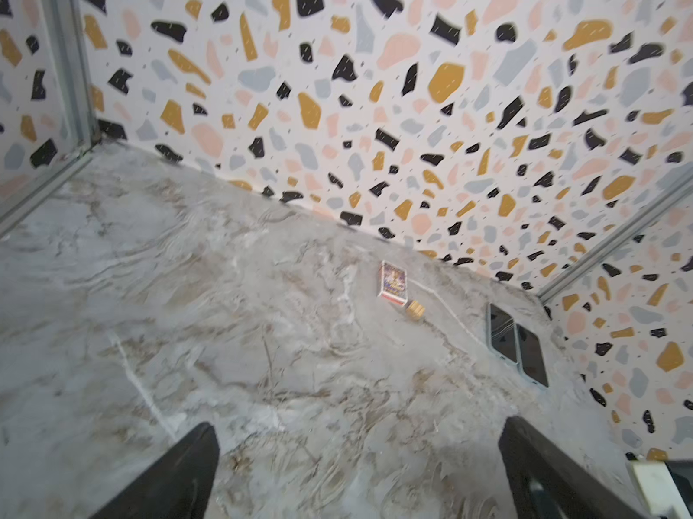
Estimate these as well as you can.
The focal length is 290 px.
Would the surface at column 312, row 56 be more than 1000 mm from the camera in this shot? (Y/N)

N

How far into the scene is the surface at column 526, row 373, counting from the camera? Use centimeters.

60.0 cm

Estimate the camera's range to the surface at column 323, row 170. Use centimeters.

64.3 cm

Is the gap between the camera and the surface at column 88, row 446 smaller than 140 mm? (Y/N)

N

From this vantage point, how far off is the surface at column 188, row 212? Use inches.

20.7 in

